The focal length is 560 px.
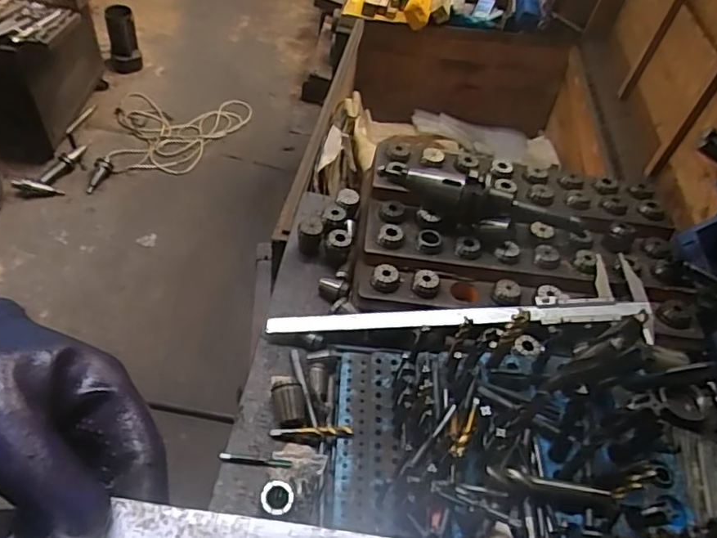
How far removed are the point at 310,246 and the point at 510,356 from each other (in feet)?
0.870

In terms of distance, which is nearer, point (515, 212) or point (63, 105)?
point (515, 212)

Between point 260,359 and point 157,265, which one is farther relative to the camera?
point 157,265

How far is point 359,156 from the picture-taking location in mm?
1189

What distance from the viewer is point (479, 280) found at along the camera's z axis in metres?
0.646

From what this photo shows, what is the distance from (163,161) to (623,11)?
1.408 metres

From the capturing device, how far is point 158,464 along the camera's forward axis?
0.790 feet

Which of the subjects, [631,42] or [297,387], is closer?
[297,387]

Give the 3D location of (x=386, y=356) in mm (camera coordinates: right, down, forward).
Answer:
(28, 90, 578)

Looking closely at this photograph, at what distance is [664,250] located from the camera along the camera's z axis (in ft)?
2.226

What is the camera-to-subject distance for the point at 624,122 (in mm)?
1157

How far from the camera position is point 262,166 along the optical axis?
1942 millimetres

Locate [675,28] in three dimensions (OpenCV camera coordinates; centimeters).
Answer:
(56.9, -43.4, 104.8)

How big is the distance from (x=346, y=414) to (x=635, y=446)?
25.7 cm

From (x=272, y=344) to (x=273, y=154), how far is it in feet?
4.850

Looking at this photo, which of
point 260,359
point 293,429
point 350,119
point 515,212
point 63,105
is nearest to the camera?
point 293,429

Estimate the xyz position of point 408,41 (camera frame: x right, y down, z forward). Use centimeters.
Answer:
(12.8, -59.5, 147.5)

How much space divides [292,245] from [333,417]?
22.9cm

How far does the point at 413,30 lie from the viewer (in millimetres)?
1430

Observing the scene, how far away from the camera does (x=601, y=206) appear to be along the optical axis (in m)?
0.710

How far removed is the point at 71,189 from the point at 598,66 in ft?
5.079

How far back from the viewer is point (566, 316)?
23.74 inches

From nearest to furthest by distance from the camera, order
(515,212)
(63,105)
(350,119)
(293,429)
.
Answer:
(293,429), (515,212), (350,119), (63,105)
